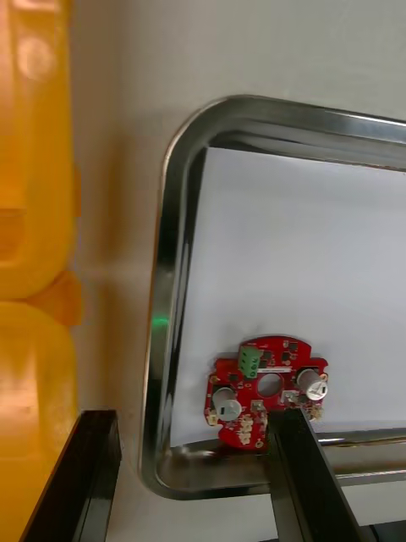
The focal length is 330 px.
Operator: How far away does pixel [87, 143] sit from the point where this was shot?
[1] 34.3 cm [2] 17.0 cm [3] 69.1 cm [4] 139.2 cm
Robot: 2
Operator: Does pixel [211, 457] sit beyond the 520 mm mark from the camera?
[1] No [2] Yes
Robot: 1
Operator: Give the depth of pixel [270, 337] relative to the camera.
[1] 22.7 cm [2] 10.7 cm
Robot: 1
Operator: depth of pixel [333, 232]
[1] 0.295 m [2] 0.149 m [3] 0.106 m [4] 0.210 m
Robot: 4
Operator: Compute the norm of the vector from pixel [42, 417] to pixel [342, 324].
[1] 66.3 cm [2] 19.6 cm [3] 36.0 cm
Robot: 2
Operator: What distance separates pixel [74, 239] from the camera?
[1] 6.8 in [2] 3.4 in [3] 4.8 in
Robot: 3
